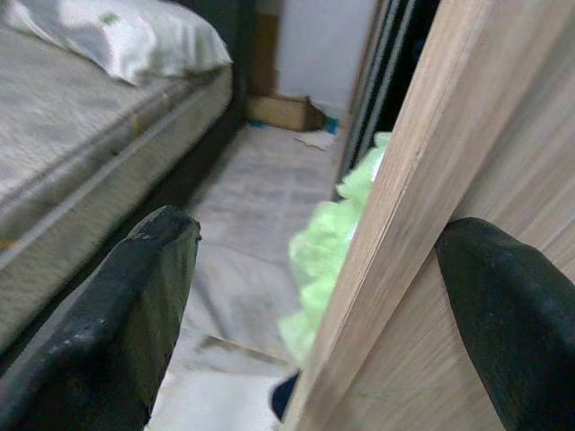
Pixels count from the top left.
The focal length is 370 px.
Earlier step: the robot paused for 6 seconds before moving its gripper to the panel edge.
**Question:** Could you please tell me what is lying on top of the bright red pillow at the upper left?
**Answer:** The pillow is whitish, not bright red.

**Question:** Does the camera see pixel (78, 183) from a shorter distance than the wooden wardrobe panel at (431, 225)?
**Answer:** no

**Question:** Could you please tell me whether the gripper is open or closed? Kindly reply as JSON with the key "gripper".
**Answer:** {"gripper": "open"}

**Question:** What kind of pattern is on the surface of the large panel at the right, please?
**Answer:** A wood-grain pattern

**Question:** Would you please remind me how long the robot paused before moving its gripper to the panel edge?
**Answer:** 6 seconds

